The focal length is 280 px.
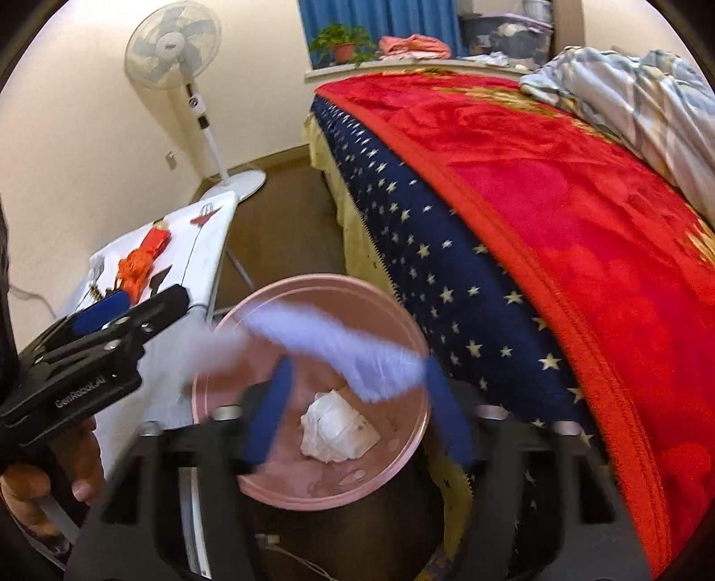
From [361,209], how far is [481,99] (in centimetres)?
35.1

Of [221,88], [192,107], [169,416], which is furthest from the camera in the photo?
[221,88]

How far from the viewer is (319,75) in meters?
1.108

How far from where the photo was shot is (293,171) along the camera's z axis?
134.9 centimetres

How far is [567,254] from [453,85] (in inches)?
26.45

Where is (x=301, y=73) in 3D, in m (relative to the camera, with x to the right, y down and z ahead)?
(-0.295, -1.153, 1.076)

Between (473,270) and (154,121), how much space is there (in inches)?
56.78

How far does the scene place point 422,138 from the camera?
0.246 meters

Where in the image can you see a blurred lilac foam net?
(344, 348)

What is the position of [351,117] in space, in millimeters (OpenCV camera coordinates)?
(-11, -291, 388)

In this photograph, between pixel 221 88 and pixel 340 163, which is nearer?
pixel 340 163

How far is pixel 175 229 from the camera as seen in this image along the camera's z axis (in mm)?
467

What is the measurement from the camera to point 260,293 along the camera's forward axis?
1.022 feet

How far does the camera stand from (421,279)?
20.7cm

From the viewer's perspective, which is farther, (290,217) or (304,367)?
(290,217)

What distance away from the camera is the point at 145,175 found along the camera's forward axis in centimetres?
78.7

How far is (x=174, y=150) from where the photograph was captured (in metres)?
1.023

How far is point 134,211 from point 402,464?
3.552 ft
